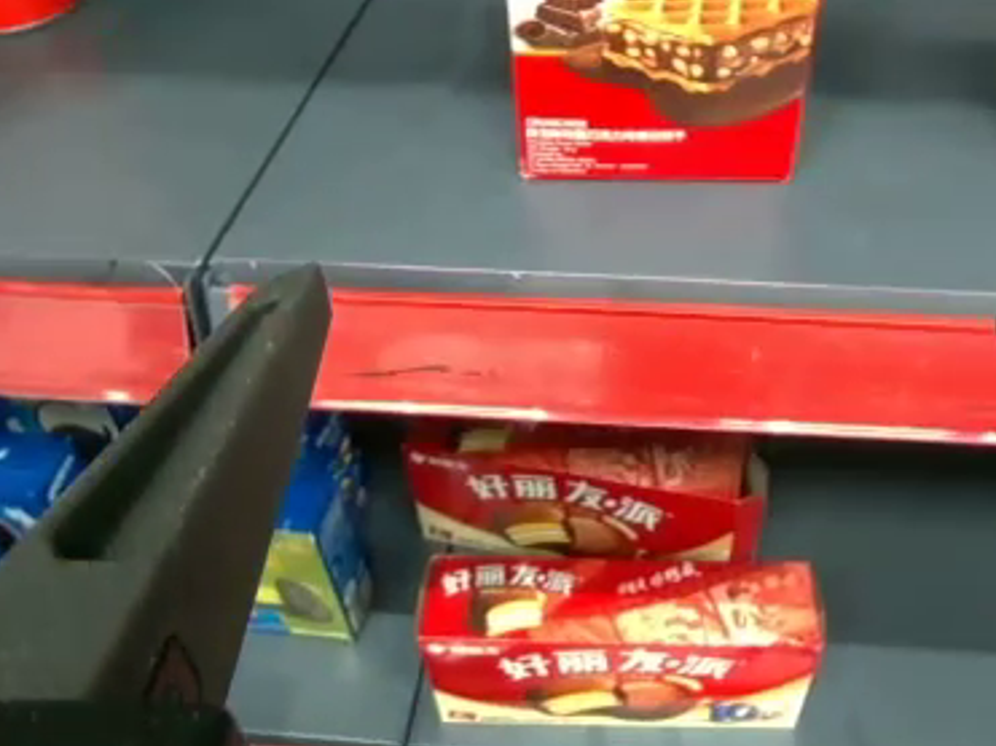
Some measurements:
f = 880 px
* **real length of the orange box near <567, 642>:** 236 mm
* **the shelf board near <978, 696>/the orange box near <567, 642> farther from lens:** the shelf board
